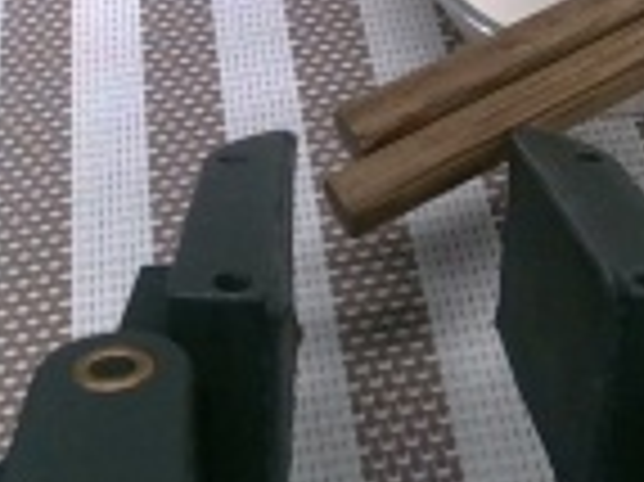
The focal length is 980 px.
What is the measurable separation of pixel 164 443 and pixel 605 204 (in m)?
0.04

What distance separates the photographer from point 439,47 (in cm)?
14.4

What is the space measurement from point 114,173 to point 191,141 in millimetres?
12

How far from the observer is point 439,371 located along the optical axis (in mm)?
120

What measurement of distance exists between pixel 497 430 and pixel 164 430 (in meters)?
0.06

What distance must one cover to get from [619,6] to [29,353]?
8.6 centimetres

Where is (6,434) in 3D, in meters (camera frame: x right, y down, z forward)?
(-0.039, 0.023, 0.121)

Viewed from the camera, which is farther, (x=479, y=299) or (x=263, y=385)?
(x=479, y=299)

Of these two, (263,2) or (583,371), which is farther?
(263,2)

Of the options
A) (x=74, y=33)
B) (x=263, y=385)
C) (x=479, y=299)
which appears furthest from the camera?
(x=74, y=33)

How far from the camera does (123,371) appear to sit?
69 millimetres

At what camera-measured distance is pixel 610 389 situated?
75 millimetres

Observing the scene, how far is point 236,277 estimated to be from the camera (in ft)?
0.25

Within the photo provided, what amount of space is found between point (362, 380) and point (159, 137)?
4.7 cm

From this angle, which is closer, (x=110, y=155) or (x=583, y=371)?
(x=583, y=371)

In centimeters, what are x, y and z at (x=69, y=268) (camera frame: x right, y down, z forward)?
(-3.4, 0.3, 13.1)

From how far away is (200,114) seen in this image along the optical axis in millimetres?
142

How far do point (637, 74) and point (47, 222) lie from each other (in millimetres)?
80

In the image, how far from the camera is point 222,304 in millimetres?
74

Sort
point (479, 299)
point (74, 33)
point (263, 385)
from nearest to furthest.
point (263, 385), point (479, 299), point (74, 33)

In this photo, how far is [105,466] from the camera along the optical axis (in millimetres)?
60

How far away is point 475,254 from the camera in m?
0.13

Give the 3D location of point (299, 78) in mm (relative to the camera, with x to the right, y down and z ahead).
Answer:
(-3, -24, 144)
